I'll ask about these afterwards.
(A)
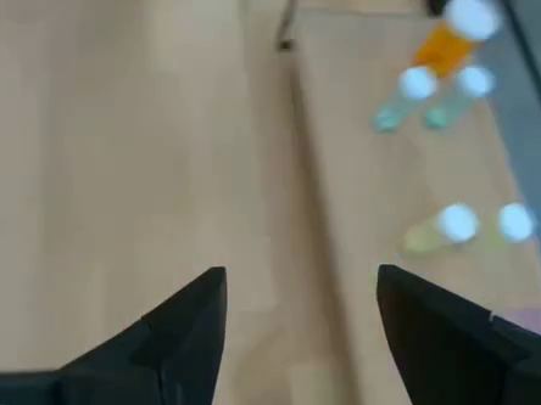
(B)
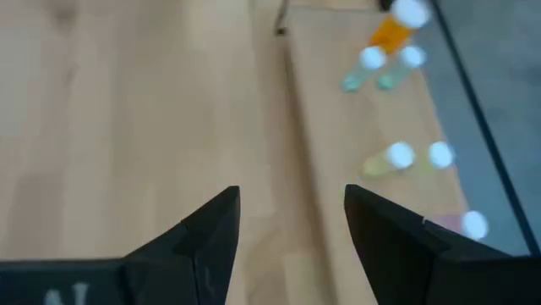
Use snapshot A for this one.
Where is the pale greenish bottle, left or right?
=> Right.
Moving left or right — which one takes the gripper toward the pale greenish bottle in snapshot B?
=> Right.
